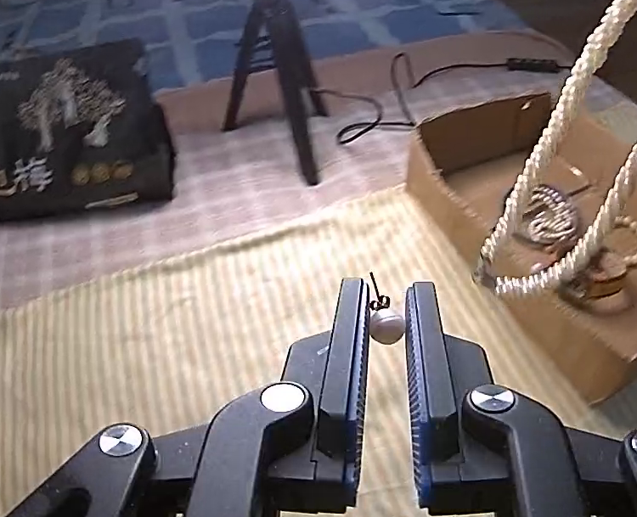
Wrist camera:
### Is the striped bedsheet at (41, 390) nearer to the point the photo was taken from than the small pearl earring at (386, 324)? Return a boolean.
false

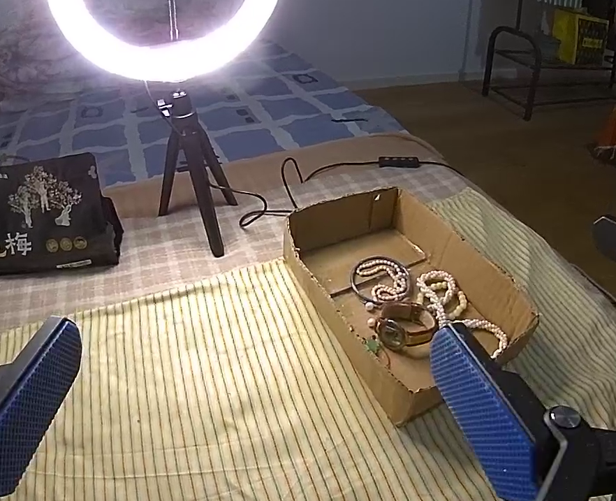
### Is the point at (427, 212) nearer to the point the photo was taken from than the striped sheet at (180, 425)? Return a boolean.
false

